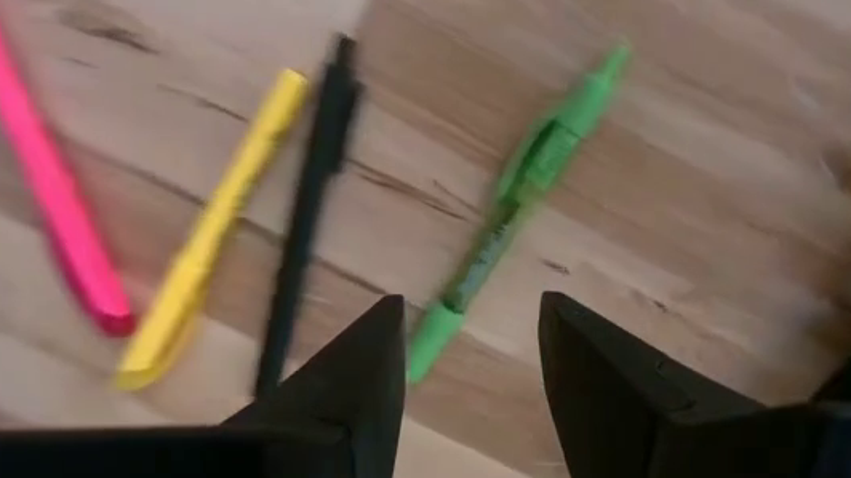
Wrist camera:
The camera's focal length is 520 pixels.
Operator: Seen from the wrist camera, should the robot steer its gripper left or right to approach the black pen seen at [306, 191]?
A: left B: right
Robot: A
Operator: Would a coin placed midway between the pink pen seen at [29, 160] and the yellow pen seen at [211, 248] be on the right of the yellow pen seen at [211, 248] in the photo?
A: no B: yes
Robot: A
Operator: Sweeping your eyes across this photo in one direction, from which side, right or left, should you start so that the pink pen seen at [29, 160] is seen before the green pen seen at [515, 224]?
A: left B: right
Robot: A
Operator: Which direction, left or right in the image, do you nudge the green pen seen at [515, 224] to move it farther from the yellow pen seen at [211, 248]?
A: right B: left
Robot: A
